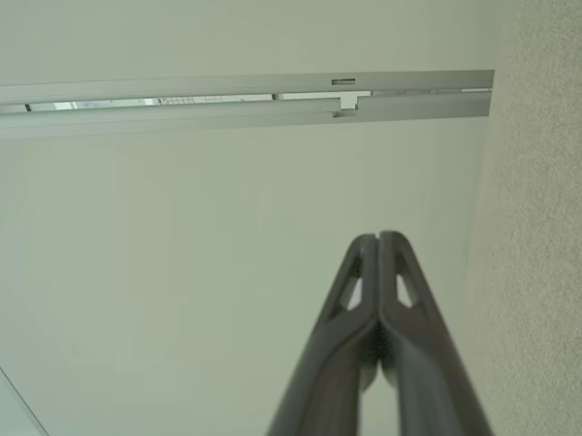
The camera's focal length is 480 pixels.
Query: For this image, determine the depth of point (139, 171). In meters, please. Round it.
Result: 0.80 m.
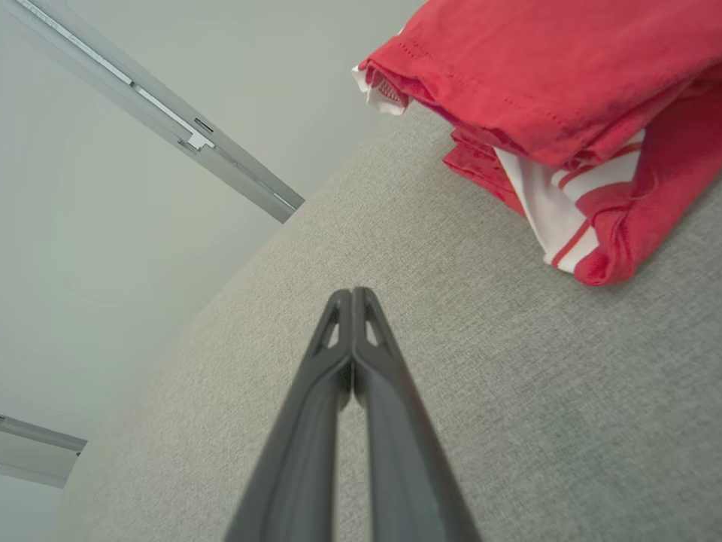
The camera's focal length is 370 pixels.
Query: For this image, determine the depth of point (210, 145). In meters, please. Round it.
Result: 0.67 m.
